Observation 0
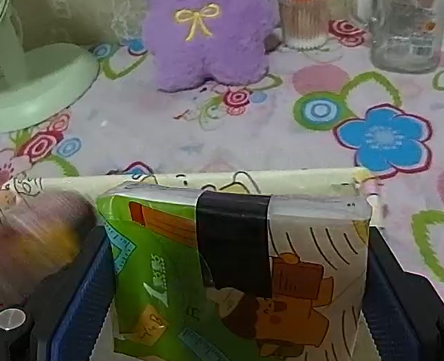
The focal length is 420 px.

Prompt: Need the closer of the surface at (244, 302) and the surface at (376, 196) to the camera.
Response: the surface at (244, 302)

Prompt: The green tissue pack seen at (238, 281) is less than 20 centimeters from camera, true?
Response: yes

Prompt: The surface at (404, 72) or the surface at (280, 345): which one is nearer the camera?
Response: the surface at (280, 345)

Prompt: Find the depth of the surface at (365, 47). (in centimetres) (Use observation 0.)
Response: 43.0 centimeters

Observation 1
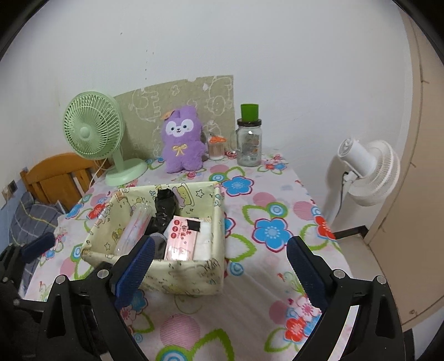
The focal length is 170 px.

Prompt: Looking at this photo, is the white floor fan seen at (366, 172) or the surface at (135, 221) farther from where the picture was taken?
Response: the white floor fan seen at (366, 172)

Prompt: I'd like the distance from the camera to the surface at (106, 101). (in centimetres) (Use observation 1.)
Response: 32.3 centimeters

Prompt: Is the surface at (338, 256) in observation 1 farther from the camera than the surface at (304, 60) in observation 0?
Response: no

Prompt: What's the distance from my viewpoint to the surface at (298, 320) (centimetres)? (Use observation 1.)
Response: 16.4 centimeters

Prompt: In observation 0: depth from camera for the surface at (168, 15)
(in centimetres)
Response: 38.8 centimeters

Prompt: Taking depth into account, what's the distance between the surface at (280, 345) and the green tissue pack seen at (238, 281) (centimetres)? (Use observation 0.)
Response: 2.1 centimeters

